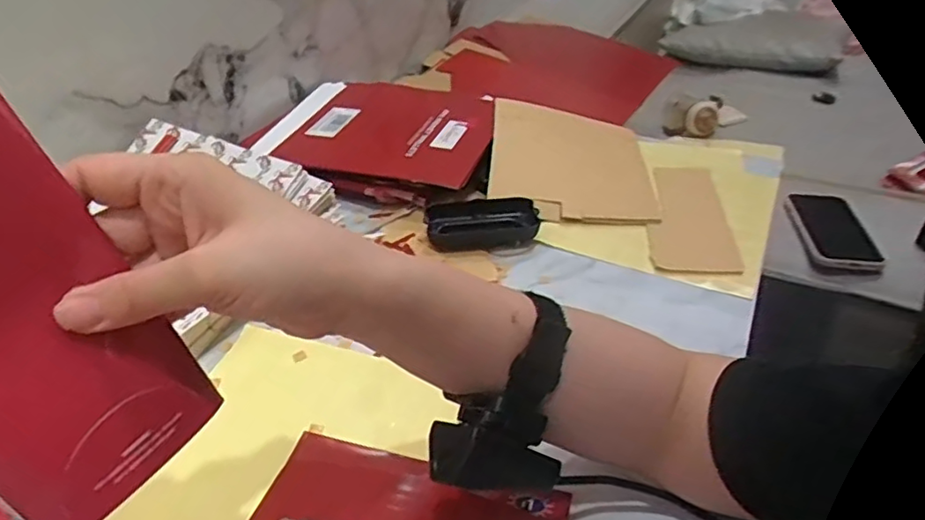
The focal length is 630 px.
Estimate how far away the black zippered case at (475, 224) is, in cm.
62.8
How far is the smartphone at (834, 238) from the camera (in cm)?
75.1
